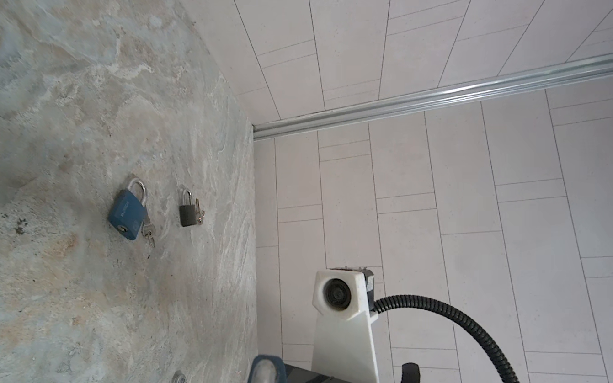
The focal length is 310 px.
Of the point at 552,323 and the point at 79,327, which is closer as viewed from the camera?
the point at 79,327

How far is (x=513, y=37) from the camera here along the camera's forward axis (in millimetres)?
731

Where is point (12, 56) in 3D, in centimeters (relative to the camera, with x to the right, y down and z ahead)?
(-21.4, -9.4, 19.7)

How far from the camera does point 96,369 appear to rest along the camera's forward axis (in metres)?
0.227

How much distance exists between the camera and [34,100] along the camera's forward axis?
209 mm

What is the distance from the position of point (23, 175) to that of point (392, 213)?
2.453 ft

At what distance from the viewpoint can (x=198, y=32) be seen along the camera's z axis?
55.9 centimetres

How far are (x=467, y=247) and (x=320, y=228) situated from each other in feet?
1.078

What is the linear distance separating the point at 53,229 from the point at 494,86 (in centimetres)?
92.2

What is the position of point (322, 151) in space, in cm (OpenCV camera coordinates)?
(3.5, -9.6, 88.3)

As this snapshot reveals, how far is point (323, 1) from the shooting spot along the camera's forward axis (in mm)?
581

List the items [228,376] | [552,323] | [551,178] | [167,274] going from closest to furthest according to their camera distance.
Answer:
1. [167,274]
2. [228,376]
3. [552,323]
4. [551,178]

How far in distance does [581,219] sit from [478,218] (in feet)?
0.578

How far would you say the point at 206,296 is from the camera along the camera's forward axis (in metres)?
0.459

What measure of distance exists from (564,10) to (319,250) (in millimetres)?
611

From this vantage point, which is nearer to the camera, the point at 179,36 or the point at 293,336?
the point at 179,36

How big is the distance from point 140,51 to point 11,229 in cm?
26.2

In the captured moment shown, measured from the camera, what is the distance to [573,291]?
72.5 cm

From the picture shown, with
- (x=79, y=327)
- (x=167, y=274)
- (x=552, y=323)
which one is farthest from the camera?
(x=552, y=323)

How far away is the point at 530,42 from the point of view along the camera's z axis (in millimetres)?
748

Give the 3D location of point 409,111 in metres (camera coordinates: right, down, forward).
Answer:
(0.249, -0.183, 0.875)

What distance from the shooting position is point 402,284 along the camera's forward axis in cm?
76.3

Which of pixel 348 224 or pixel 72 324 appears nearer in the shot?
pixel 72 324
